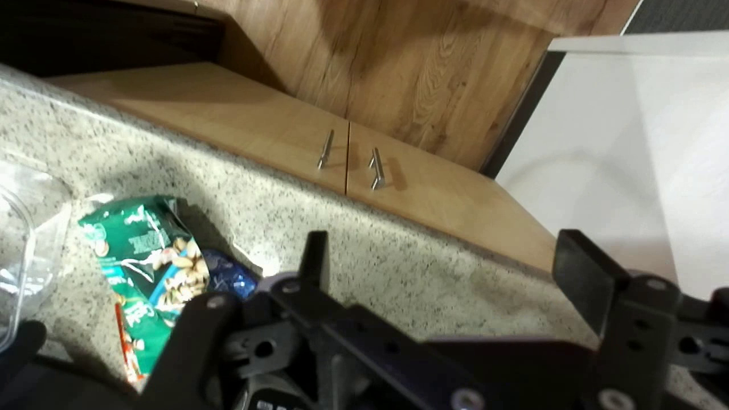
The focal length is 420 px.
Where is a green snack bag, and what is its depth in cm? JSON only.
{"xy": [140, 238], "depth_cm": 40.0}
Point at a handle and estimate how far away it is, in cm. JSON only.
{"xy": [376, 164], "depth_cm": 72.5}
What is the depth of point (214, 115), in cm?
67.3
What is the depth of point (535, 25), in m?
1.20
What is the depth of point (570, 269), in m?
0.15
